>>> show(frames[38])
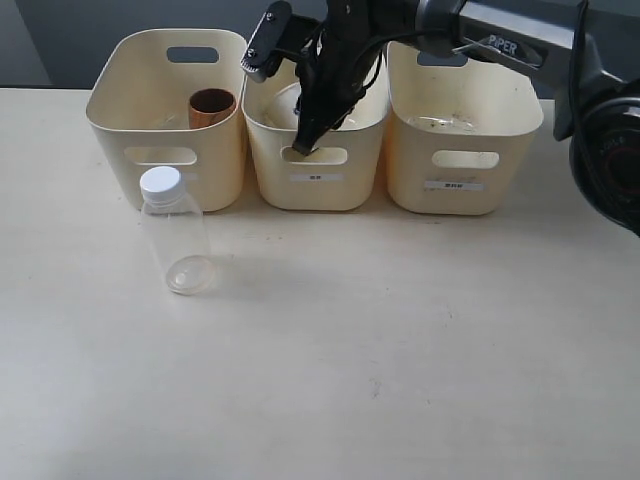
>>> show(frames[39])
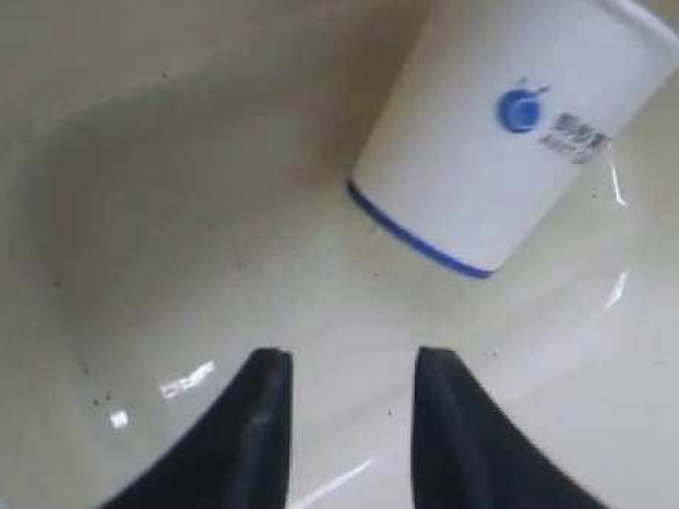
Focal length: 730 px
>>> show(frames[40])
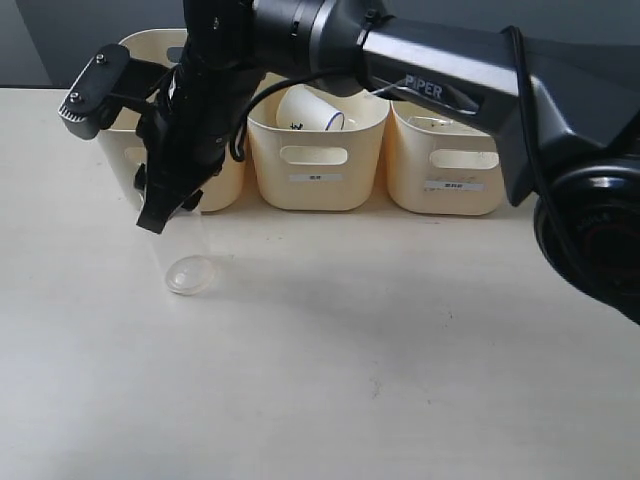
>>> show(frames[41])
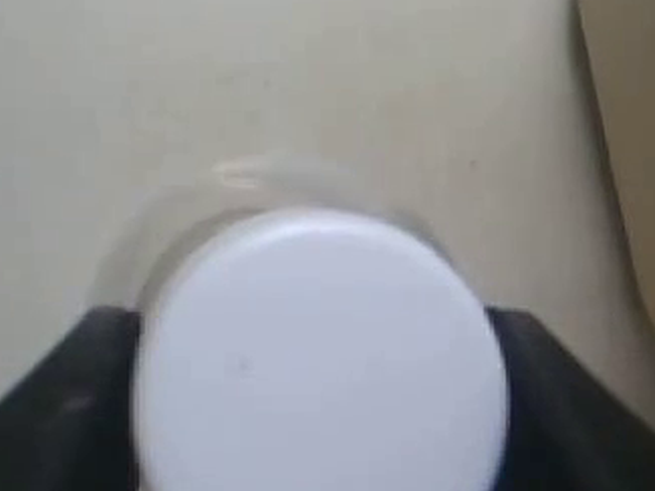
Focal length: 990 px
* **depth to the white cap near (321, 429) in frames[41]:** 9.3 cm
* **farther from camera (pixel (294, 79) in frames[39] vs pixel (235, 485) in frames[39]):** pixel (294, 79) in frames[39]
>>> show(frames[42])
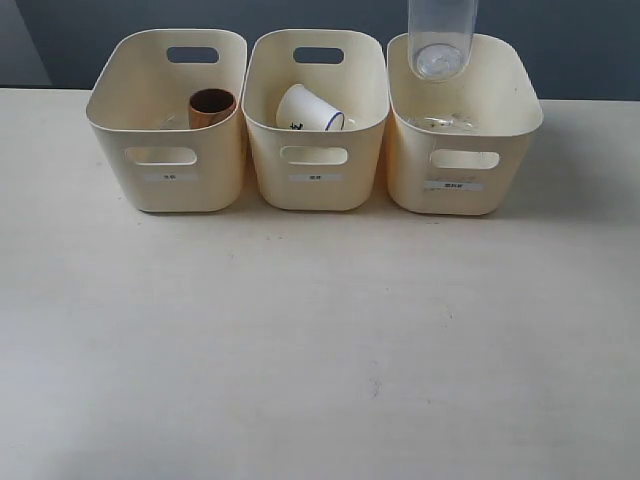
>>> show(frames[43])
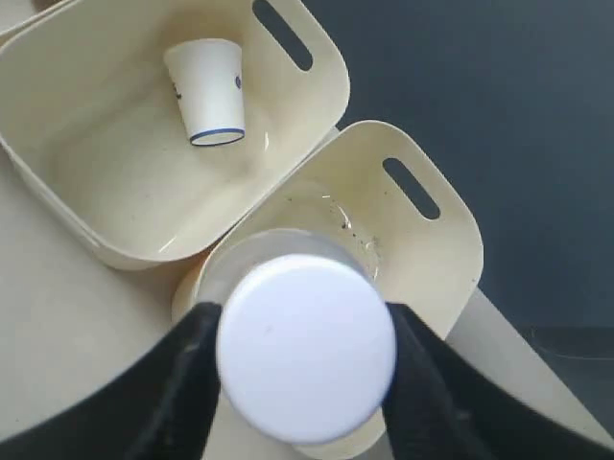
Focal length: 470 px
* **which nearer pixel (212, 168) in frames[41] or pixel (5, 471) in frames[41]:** pixel (5, 471) in frames[41]
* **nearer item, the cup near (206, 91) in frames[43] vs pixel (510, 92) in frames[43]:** the cup near (206, 91) in frames[43]
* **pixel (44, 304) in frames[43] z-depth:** 39.1 cm
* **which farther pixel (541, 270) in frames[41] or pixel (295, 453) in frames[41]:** pixel (541, 270) in frames[41]
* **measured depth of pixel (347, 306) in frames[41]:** 9.6 cm
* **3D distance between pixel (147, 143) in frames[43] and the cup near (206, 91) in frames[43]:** 7.8 cm
